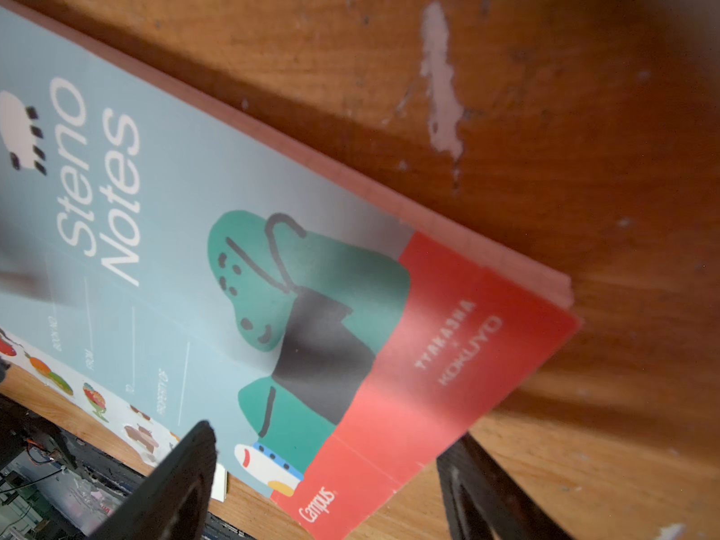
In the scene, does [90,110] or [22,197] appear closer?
[90,110]

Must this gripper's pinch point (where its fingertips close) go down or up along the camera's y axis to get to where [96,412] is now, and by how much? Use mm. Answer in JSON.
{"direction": "down", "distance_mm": 56}

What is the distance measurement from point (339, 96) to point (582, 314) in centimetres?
7.7

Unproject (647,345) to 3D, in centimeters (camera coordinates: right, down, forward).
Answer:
(6.7, 1.7, 8.0)

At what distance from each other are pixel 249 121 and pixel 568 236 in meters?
0.08

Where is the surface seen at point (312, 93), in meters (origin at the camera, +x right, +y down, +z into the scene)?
(-0.012, -0.041, 0.073)

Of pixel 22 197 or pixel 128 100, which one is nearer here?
pixel 128 100

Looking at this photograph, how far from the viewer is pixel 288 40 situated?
6.9 cm

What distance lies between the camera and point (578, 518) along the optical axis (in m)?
0.11

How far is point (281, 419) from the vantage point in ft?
0.37

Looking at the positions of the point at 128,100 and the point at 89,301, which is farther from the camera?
the point at 89,301

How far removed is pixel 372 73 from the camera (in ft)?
0.22

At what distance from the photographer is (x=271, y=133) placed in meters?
0.07

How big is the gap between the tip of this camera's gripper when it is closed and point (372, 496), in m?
0.04

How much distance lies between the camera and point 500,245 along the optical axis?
0.07 metres

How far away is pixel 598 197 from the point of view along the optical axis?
6.8 centimetres

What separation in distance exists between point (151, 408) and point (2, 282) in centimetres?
9.7

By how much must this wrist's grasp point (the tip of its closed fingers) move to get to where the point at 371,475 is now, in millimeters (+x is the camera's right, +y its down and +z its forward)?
(14, 19, 15)

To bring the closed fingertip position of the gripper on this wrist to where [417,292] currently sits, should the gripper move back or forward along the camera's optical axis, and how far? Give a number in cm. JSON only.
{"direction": "back", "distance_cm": 2.1}

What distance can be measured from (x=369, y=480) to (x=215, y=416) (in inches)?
2.72

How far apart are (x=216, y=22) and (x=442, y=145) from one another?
0.06 metres

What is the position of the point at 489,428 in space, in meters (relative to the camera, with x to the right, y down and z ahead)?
(0.042, 0.049, 0.107)

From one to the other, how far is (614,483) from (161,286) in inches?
6.13

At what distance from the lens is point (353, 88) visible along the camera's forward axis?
0.07 metres

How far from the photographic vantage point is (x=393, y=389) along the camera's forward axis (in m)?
0.09
